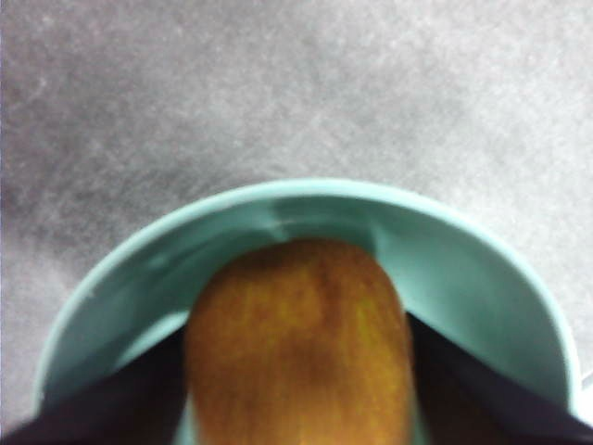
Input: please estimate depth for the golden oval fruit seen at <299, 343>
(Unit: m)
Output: Roughly 0.079m.
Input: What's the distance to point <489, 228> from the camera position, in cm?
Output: Roughly 14.4cm.
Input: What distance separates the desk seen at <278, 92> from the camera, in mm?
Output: Roughly 128mm.
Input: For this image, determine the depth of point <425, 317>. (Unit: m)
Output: Roughly 0.144m.
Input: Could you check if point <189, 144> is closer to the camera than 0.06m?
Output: No.
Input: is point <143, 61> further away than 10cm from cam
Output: Yes.
